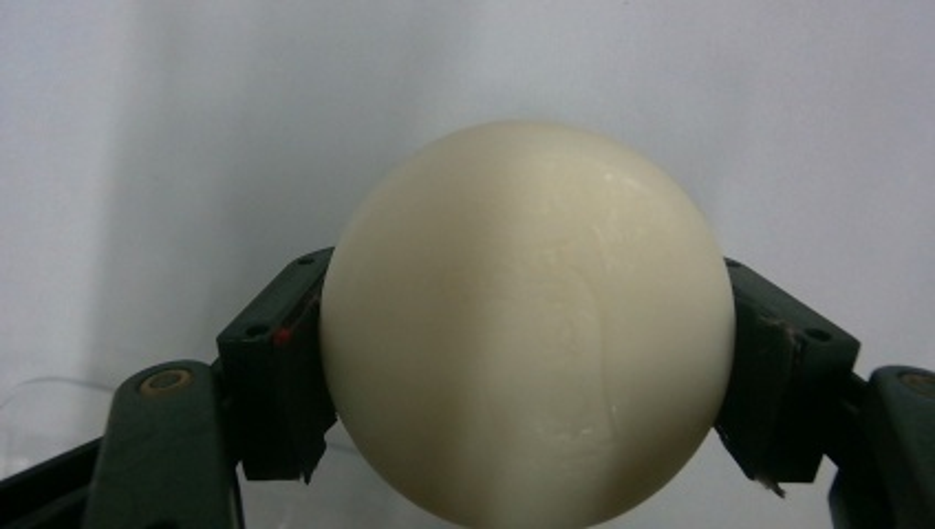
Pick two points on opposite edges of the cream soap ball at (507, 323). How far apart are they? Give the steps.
True size ≈ 6.5 cm
Edges: (323, 318), (733, 331)
Size in pixels = √((733 − 323)² + (331 − 318)²) = 410 px
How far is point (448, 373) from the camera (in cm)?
7.1
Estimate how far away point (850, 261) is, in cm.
11.3
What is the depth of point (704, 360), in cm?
7.3
